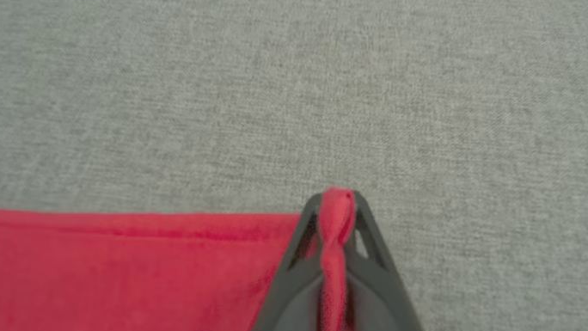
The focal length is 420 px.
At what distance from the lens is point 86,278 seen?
10.4 centimetres

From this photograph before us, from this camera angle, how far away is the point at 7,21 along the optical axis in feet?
0.520

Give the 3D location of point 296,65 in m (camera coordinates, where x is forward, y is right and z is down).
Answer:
(0.148, 0.001, -0.035)

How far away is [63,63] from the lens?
0.146 meters

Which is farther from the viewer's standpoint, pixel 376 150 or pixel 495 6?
pixel 495 6

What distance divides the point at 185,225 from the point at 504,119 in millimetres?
105

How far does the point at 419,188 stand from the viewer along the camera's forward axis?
12.2 centimetres

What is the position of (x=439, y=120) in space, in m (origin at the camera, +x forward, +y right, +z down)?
(0.135, 0.047, -0.014)

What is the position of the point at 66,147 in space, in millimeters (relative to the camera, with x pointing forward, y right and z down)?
(127, -66, -5)

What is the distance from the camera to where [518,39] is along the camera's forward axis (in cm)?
15.9

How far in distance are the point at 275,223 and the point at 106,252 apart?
1.68 inches

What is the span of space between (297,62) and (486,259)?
0.088m

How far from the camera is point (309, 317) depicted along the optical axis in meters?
0.071

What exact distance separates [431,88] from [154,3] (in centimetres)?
10.9

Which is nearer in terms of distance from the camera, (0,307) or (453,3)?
(0,307)

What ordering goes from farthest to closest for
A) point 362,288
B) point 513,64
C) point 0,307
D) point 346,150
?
1. point 513,64
2. point 346,150
3. point 0,307
4. point 362,288

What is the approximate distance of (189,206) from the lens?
11.7 centimetres

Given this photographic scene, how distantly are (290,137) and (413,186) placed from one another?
0.129 ft

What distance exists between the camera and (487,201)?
119 mm

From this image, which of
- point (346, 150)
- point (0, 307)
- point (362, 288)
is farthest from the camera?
point (346, 150)

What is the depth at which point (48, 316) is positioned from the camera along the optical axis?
0.099 m

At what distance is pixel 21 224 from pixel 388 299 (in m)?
0.096

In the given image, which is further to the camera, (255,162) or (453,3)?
(453,3)
